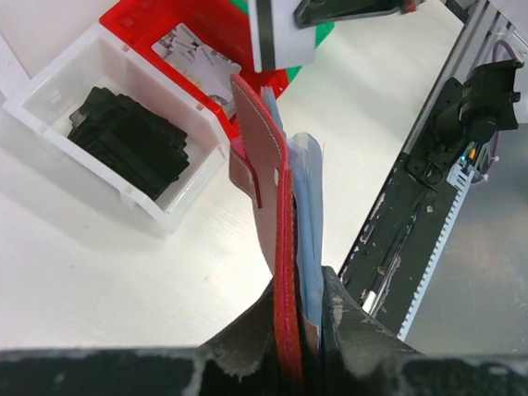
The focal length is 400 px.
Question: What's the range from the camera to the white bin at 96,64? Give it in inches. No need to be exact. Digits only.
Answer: 16

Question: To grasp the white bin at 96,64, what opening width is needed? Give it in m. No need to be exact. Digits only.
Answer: 0.12

